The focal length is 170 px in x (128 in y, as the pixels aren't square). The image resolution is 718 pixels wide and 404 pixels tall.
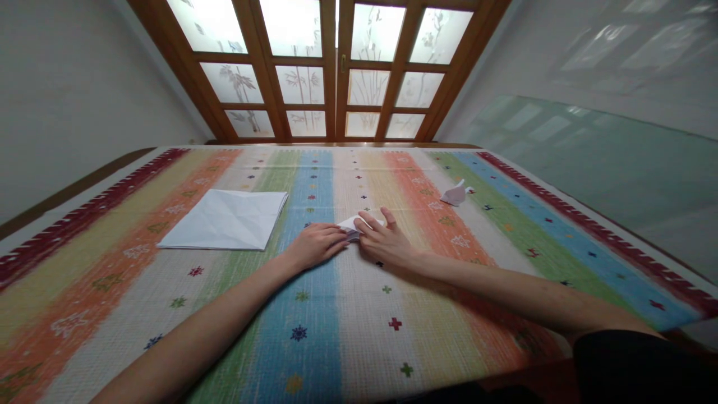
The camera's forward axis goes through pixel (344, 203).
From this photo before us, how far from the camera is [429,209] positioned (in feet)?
1.553

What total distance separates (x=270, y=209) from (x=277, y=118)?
1.988m

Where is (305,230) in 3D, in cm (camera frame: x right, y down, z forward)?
(-7.5, 7.0, 34.0)

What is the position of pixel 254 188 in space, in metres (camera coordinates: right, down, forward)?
(-0.259, -0.056, 0.508)

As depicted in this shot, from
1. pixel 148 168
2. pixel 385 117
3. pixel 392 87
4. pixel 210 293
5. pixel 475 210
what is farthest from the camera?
pixel 385 117

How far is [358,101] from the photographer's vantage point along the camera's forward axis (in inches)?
69.89

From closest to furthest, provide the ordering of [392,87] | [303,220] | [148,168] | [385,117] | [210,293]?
[210,293]
[303,220]
[148,168]
[392,87]
[385,117]

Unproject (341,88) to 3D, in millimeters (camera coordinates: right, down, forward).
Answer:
(-22, -1431, 1642)

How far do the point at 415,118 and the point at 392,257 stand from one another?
2.365 m

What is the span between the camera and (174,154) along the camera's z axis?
25.42 inches

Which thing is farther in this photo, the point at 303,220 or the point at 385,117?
the point at 385,117

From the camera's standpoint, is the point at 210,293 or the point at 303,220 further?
the point at 303,220

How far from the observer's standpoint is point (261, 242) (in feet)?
1.171

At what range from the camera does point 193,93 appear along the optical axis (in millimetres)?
1524

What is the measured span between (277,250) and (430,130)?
2.553 m

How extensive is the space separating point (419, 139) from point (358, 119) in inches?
35.66

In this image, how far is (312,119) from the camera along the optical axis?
1904mm

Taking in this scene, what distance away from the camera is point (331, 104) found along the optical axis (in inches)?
70.04

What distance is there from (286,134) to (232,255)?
84.42 inches

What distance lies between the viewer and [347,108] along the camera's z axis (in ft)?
6.020

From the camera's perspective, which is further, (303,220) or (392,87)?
(392,87)

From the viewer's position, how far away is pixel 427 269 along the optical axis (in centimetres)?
27.8

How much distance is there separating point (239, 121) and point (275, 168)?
5.891ft
